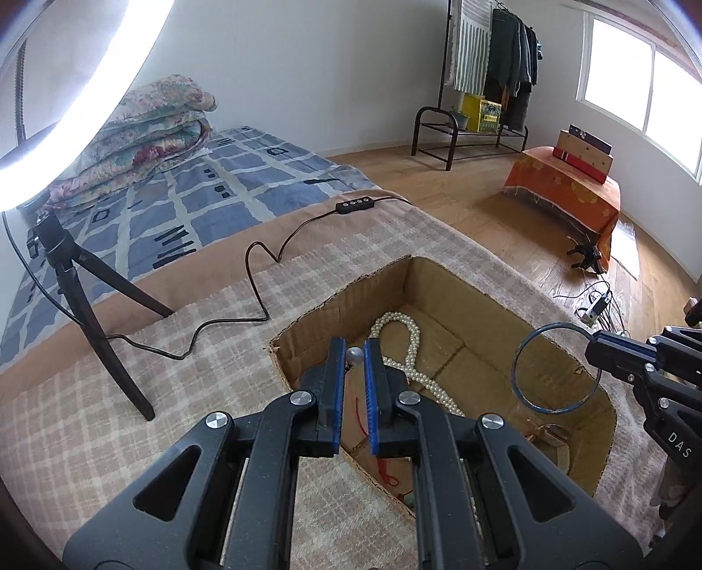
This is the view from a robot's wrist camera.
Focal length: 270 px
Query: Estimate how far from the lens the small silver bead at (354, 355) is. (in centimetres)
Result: 11.9cm
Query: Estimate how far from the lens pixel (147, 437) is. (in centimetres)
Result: 15.9cm
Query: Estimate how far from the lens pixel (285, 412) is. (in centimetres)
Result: 7.2cm
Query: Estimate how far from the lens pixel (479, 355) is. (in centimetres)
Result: 24.0cm
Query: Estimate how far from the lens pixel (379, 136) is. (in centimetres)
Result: 175.9cm
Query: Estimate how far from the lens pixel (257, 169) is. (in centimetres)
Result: 65.1cm
